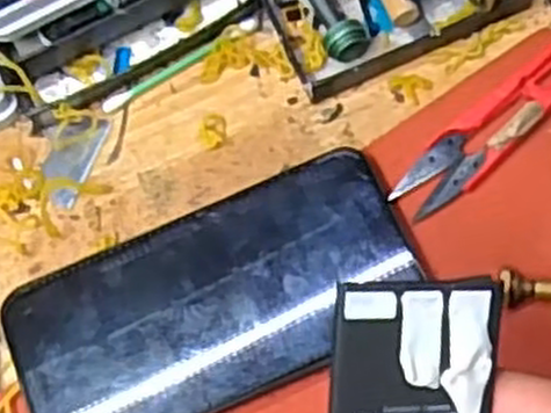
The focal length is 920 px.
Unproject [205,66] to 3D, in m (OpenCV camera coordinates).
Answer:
(-0.028, -0.057, 0.382)

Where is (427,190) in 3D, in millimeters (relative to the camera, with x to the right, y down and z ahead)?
(57, -6, 344)

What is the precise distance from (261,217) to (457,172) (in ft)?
0.247

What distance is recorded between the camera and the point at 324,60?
0.369 metres

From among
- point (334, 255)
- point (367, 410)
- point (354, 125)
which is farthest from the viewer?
point (354, 125)

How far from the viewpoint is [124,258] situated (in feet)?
1.134

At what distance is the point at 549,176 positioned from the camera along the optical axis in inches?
13.36

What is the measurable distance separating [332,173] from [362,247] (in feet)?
0.102

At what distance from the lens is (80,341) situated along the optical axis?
33.7 centimetres

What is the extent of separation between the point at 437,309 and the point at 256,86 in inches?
6.71

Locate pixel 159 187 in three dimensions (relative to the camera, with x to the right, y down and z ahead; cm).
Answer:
(-4.6, -0.7, 37.2)

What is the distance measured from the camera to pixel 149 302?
13.30 inches

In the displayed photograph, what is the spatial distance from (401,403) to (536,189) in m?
0.134

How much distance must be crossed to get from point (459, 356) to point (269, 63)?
0.180 metres

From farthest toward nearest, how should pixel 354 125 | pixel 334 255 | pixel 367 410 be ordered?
pixel 354 125 → pixel 334 255 → pixel 367 410

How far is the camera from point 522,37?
1.187 feet

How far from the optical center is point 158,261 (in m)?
0.343

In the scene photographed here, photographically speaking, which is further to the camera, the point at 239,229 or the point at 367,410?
the point at 239,229

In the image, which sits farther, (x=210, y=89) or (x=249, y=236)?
(x=210, y=89)

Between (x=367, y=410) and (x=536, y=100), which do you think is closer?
(x=367, y=410)

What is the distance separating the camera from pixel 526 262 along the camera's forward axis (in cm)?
33.1

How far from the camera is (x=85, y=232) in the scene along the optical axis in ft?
1.217

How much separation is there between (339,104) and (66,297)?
5.03 inches
